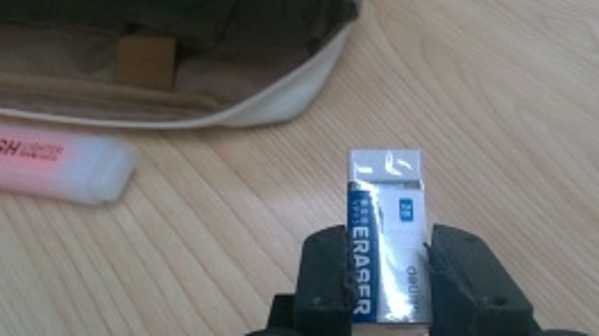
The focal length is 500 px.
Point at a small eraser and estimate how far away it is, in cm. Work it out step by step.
Position in the image: (386, 232)
Edge pixels: (384, 151), (392, 326)
Apparent size = √((392 − 384)² + (326 − 151)²) = 175 px
True size ≈ 3.4 cm
Distance = focal length × true size ÷ apparent size = 500 × 3.4 ÷ 175 = 9.7 cm
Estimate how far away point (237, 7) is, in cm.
20.7
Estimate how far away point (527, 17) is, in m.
0.22
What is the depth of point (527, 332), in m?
0.07
